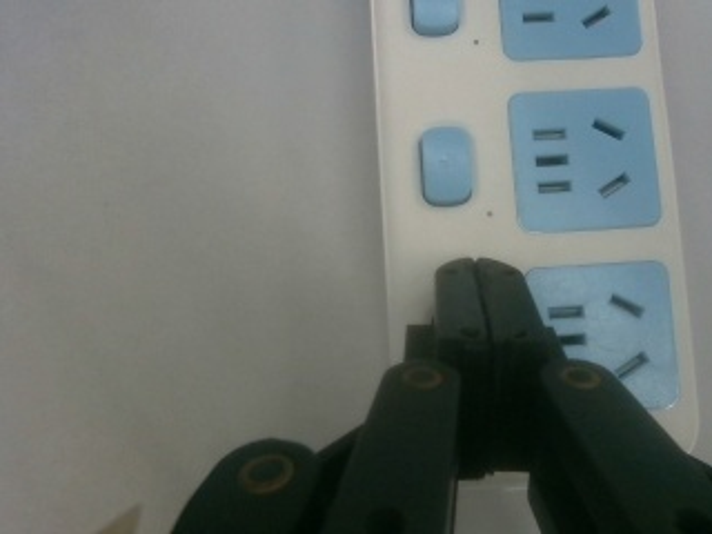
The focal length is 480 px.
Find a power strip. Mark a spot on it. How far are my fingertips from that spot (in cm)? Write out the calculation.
Where the fingertips would meet: at (468, 303), depth ≈ 11.2 cm
Power strip: at (528, 167), depth ≈ 11.4 cm
Forward = object depth - fingertip depth = 11.4 - 11.2 = 0.2 cm
Right of the fingertips ≈ 1.4 cm
Down from the fingertips ≈ -3.2 cm
Distance = √(forward² + right² + down²) = √(0.2² + 1.4² + (-3.2)²) = 3.5 cm
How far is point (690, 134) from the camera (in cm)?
14.5
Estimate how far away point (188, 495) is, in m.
0.132
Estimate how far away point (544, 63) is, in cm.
11.6
